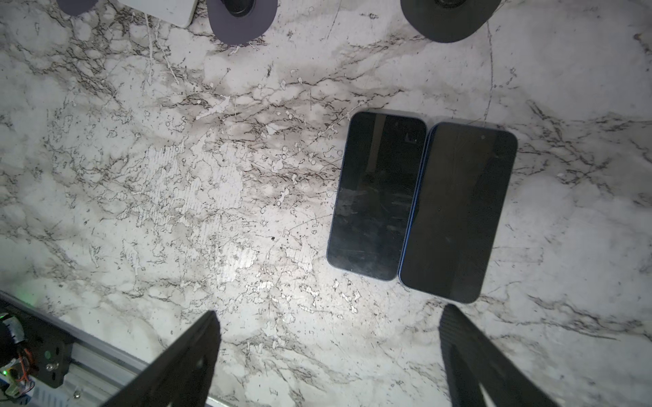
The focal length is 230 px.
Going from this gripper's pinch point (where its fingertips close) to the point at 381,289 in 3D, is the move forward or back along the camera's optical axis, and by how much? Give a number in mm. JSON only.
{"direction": "forward", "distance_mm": 134}

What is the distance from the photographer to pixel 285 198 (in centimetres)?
24.5

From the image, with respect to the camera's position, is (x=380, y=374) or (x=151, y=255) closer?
(x=380, y=374)

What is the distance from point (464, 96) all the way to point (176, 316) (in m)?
0.38

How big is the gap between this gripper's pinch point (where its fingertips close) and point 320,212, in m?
0.15

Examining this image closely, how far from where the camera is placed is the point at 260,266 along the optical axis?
9.95 inches

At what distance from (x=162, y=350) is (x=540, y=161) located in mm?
447

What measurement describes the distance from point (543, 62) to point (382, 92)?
13.4 cm

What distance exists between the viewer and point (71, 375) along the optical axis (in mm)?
312

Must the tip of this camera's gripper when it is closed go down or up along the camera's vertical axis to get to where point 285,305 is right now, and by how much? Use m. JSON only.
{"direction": "down", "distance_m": 0.062}

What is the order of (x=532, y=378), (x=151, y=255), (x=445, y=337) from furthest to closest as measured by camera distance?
(x=151, y=255) → (x=532, y=378) → (x=445, y=337)

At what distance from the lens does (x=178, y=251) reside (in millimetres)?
274

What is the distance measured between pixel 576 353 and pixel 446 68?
0.26m

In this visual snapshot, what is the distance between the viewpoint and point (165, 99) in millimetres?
272

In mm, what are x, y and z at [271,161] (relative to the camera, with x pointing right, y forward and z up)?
(-49, 247, 34)

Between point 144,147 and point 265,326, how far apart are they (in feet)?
0.81

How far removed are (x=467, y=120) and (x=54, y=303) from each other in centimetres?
55.6

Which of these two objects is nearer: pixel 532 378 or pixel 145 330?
pixel 532 378

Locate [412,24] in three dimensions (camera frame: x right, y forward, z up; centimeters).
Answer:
(9.0, 21.4, 15.1)

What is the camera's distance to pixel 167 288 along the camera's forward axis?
0.912 ft

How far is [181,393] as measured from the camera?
0.251 feet

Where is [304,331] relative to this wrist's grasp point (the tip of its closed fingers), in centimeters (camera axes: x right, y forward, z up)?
(-1.3, 15.0, -8.7)

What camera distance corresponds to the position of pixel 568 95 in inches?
7.56

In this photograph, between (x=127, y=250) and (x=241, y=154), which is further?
(x=127, y=250)

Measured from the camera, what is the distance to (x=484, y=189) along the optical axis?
0.20 meters

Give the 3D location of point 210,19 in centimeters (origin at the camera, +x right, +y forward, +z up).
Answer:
(-12.0, 25.6, 18.5)

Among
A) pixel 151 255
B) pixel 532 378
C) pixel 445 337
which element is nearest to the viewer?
pixel 445 337
